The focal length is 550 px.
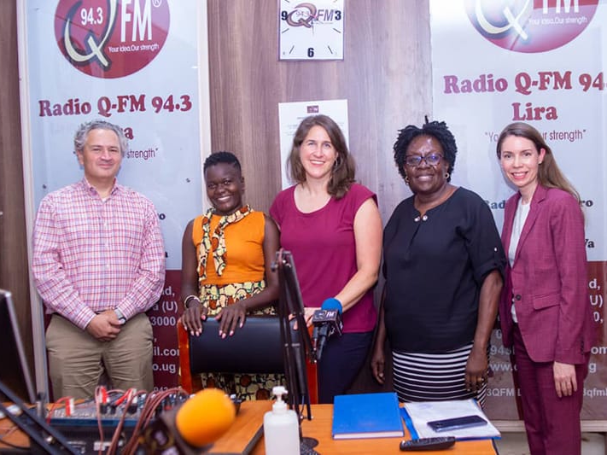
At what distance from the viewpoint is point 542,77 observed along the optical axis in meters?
2.74

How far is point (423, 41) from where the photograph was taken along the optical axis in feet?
9.25

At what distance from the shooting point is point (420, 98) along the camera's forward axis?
2849 millimetres

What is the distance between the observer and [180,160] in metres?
3.05

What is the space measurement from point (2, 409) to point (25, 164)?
2603mm

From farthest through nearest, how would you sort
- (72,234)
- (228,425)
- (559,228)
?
(72,234), (559,228), (228,425)

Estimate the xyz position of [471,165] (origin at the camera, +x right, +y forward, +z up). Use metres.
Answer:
(0.88, 2.83, 0.33)

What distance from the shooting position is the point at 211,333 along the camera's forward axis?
2034 mm

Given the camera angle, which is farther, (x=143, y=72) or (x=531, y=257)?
(x=143, y=72)

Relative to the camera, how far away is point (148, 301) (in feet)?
9.03

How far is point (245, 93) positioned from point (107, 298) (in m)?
1.28

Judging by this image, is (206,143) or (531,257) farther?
(206,143)

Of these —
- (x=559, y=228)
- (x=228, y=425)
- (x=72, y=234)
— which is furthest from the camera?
(x=72, y=234)

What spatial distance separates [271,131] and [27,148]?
4.64 ft

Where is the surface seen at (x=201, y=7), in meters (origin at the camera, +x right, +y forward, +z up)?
(-0.55, 2.95, 1.18)

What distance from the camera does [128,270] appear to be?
272 centimetres

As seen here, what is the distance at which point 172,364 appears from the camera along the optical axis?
3.10 meters

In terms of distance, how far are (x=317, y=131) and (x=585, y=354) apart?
1.45m

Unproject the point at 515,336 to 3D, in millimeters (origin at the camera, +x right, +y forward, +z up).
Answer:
(903, 2305, -466)

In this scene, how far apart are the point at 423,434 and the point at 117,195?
2008 millimetres

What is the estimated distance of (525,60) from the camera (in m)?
2.75

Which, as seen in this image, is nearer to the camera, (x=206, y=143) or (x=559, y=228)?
(x=559, y=228)

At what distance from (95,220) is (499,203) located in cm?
205
